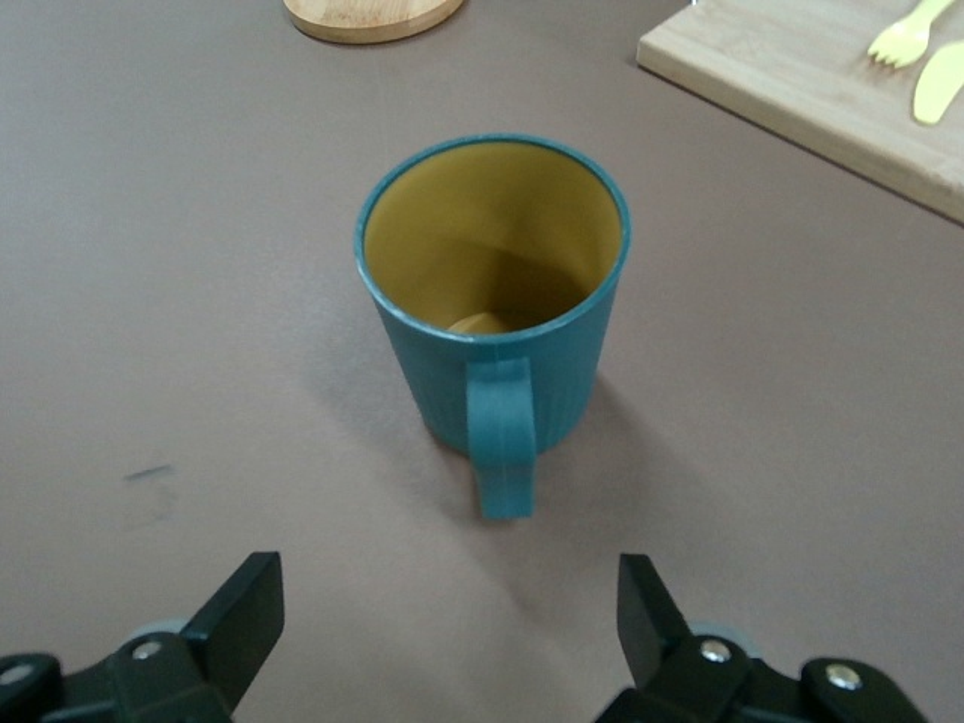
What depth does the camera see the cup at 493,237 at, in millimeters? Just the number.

227

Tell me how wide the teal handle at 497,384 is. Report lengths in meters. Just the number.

0.017

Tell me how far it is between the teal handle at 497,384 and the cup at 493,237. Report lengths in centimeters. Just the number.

8.9

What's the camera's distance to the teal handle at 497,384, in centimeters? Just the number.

15.7

